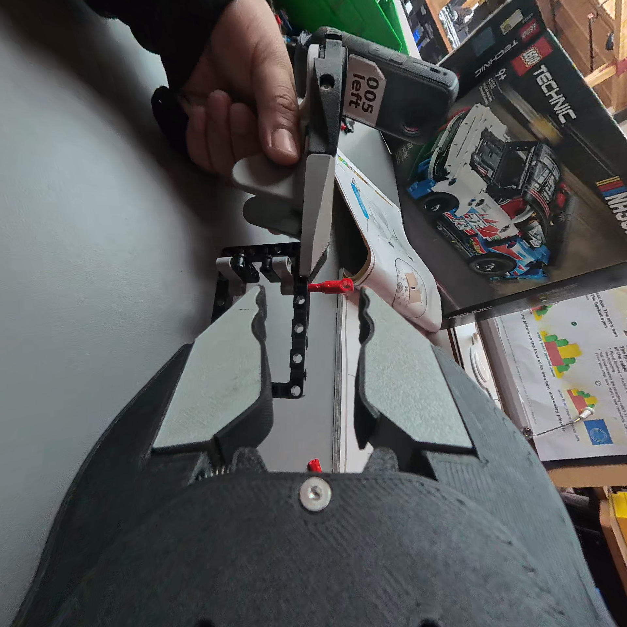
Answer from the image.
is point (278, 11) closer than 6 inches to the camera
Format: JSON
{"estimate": false}

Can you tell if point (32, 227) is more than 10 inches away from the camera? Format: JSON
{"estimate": false}

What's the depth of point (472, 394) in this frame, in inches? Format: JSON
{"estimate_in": 3}

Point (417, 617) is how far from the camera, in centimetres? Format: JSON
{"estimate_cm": 4}

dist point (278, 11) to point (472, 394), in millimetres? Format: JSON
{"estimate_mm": 523}

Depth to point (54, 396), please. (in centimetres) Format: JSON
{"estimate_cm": 11}

